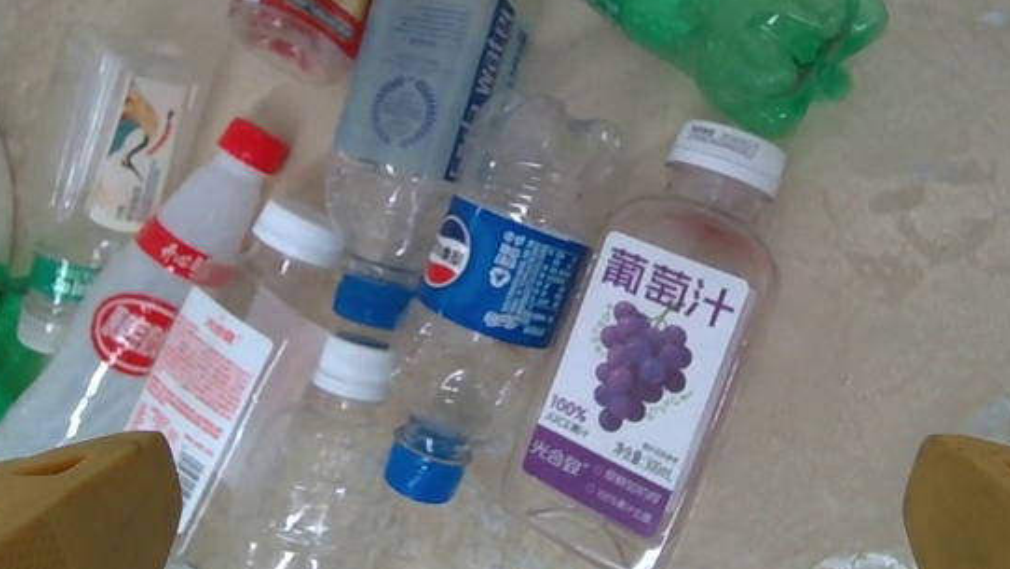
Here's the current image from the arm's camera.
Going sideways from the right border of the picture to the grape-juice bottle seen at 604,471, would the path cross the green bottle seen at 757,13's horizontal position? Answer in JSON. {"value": "yes"}
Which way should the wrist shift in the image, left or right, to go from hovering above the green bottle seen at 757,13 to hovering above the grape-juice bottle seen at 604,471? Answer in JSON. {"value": "left"}
